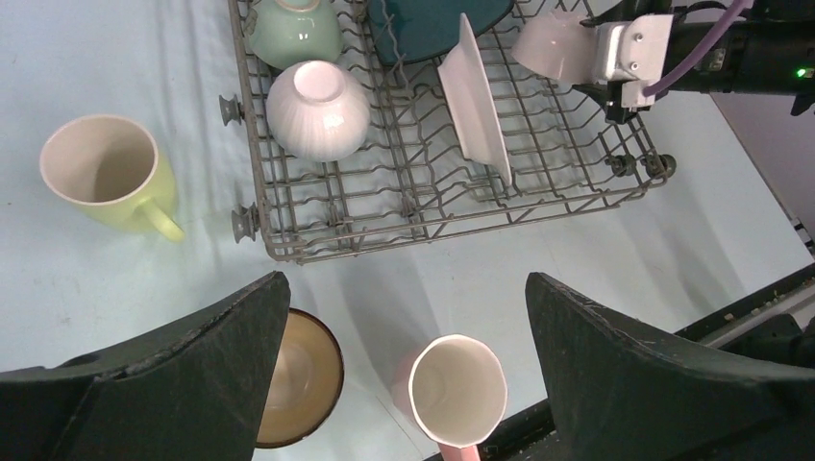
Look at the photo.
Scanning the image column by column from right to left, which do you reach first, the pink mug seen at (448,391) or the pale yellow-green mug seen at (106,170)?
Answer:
The pink mug
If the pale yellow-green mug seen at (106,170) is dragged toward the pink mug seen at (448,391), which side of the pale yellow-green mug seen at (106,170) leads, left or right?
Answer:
Right
